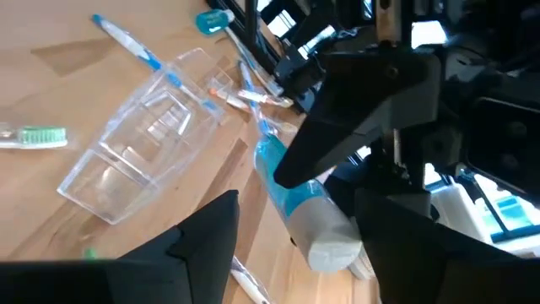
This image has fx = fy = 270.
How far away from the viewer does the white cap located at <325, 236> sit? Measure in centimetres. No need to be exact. approx. 10 centimetres
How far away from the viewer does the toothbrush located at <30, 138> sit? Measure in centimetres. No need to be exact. approx. 21 centimetres
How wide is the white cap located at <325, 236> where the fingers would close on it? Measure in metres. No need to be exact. approx. 0.02 metres
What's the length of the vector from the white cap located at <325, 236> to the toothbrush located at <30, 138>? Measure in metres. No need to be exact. approx. 0.24 metres
